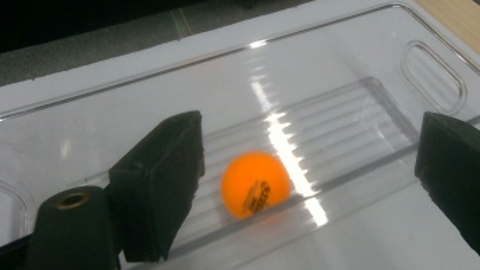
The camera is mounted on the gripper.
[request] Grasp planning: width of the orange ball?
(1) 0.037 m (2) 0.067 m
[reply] (1)
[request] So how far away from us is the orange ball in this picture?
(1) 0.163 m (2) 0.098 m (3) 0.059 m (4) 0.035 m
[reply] (1)
